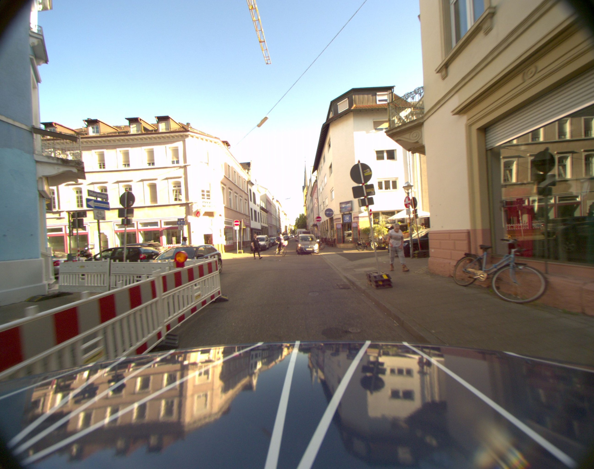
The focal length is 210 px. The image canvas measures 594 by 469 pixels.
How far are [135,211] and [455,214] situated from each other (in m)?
24.2

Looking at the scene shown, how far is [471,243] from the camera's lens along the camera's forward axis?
187 inches

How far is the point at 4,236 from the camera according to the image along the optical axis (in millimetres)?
5681

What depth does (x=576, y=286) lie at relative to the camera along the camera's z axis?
3.12 metres

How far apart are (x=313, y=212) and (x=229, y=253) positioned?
114ft

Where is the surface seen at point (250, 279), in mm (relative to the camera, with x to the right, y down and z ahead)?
(-1867, 1684, 8169)

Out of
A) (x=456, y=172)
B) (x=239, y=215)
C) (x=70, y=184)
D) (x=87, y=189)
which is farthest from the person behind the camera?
(x=239, y=215)

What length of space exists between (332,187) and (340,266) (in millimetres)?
14201

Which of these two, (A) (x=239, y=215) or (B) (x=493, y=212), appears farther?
(A) (x=239, y=215)

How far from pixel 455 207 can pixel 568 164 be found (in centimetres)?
483

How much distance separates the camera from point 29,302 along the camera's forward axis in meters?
5.99

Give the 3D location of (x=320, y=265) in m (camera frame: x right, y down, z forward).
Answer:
(1.17, 1.51, 11.12)

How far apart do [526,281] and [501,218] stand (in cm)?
159

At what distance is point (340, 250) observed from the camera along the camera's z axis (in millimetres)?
18478

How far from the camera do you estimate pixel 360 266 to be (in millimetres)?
9747

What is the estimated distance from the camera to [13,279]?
227 inches

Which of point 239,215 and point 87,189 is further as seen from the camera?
point 239,215

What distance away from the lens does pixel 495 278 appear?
397 centimetres

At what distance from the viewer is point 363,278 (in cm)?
735

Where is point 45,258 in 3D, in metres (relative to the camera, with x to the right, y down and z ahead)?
(-8.95, 0.75, 7.39)

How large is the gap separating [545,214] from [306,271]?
24.0 feet

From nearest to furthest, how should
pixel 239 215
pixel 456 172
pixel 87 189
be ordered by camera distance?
pixel 456 172, pixel 87 189, pixel 239 215

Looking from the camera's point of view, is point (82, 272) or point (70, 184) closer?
point (82, 272)
